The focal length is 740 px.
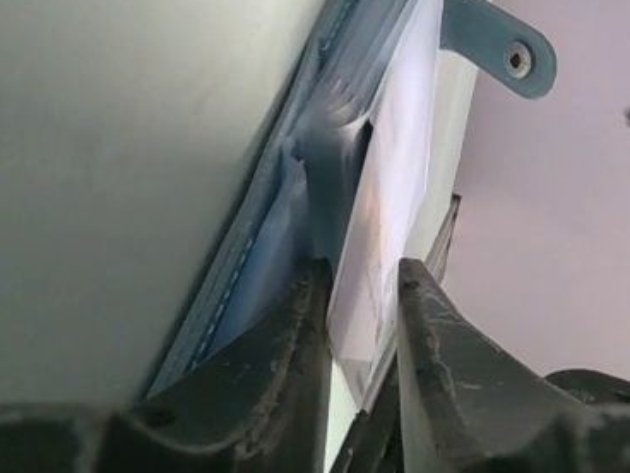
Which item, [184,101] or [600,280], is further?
[600,280]

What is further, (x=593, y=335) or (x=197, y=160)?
(x=593, y=335)

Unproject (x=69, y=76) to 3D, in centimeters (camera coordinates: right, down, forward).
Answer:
(-2.2, -1.4, 6.6)

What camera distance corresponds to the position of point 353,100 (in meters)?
0.123

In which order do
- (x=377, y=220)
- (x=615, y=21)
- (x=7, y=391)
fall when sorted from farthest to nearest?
1. (x=615, y=21)
2. (x=377, y=220)
3. (x=7, y=391)

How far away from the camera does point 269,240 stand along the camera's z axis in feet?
0.389

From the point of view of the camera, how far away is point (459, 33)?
0.192 meters

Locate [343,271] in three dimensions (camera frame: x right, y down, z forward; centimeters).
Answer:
(0.5, 0.6, 13.5)

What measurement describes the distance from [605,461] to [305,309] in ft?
0.272

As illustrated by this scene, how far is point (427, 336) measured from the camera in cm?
9.9

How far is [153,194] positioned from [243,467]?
4.4cm

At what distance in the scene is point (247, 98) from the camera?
0.354ft

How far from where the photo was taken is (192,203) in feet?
0.324

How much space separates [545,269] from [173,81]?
2.191 feet

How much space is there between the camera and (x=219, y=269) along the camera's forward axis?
0.110m

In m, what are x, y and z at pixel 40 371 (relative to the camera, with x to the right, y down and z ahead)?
(-0.027, 0.013, 0.075)

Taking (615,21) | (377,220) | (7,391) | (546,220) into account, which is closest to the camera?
(7,391)

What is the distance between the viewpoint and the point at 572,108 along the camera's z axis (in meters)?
0.647

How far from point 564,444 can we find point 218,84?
0.074 m

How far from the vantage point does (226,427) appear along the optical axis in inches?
2.75

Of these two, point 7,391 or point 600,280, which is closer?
point 7,391

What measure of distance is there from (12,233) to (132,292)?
26 mm
